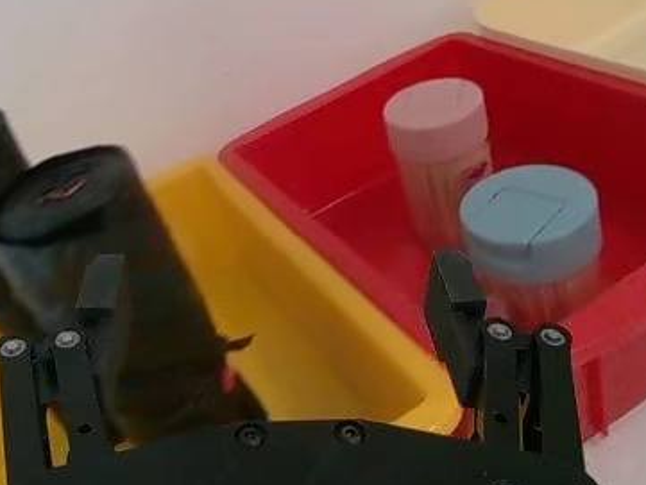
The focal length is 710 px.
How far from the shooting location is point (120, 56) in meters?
0.411

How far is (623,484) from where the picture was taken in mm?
283

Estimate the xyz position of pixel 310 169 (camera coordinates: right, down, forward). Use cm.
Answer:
(-0.9, -4.8, 45.4)

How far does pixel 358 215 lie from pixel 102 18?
197 millimetres

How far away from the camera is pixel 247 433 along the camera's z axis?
0.117 metres

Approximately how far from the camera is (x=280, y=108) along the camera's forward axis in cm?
48.8

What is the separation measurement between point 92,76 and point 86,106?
0.061 ft

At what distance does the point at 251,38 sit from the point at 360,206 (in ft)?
0.433

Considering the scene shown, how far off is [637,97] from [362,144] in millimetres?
168

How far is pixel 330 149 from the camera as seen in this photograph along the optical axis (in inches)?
17.98

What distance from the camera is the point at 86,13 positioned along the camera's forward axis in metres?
0.390

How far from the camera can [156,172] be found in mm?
450

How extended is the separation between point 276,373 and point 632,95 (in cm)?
23.2

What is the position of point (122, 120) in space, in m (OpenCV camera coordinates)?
(-0.124, -0.075, 0.426)

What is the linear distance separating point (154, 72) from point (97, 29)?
0.044 metres

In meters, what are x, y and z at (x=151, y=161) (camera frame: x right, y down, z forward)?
(-0.111, -0.052, 0.446)

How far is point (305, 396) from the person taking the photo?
1.149 feet

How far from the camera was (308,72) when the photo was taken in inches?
19.41
